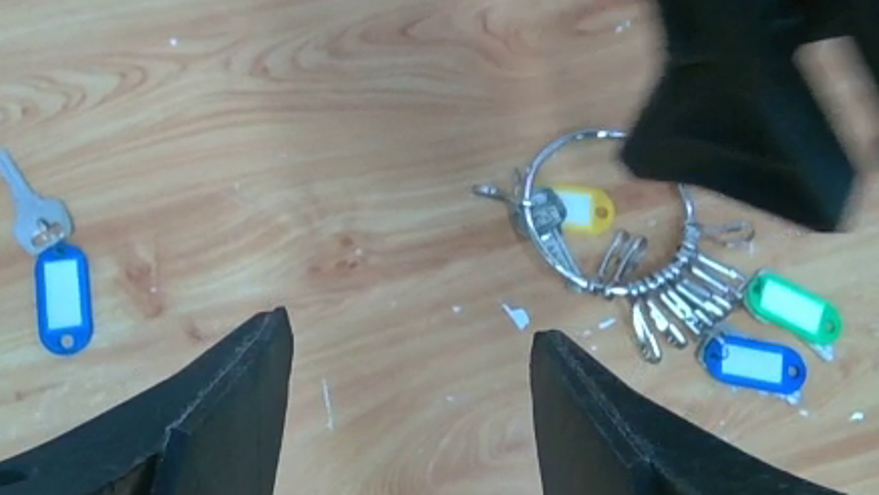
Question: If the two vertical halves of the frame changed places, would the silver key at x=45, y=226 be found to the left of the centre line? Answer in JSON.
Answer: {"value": "no"}

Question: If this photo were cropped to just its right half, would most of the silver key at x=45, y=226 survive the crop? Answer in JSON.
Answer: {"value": "no"}

